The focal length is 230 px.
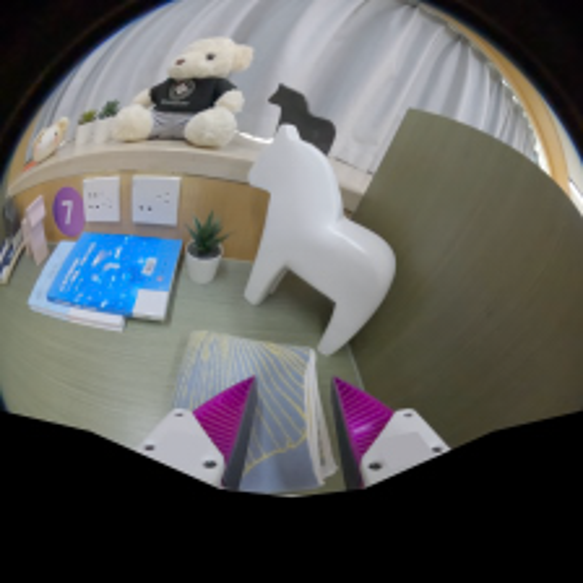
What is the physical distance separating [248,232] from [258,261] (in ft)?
0.33

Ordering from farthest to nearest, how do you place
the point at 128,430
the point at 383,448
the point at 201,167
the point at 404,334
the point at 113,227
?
1. the point at 113,227
2. the point at 201,167
3. the point at 404,334
4. the point at 128,430
5. the point at 383,448

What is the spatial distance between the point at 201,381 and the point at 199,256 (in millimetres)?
205

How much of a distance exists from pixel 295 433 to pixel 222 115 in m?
0.44

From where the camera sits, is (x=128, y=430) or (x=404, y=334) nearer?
(x=128, y=430)

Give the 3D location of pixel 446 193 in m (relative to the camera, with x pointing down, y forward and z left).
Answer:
(-0.116, 0.207, -0.185)

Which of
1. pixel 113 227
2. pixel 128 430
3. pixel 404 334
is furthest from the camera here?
pixel 113 227

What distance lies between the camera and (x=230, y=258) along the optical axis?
1.405 ft

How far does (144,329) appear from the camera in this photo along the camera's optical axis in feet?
0.88

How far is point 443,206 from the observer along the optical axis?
0.21 metres

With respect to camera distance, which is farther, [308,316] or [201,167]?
[308,316]

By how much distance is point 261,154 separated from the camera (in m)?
0.26

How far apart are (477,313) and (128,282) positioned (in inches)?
17.46

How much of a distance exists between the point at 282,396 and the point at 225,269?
252 millimetres

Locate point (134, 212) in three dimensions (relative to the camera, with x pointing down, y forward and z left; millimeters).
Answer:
(-134, 301, 270)

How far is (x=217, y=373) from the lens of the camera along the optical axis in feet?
0.82

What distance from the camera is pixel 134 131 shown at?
0.23 meters

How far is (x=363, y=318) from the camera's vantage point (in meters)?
0.28

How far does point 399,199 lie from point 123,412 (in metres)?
0.46

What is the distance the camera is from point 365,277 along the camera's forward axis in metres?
0.25

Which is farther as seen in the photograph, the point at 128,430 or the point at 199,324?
the point at 199,324

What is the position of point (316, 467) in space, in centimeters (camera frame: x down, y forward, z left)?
(19.9, 19.8, -2.7)

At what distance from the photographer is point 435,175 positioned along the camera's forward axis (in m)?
0.22
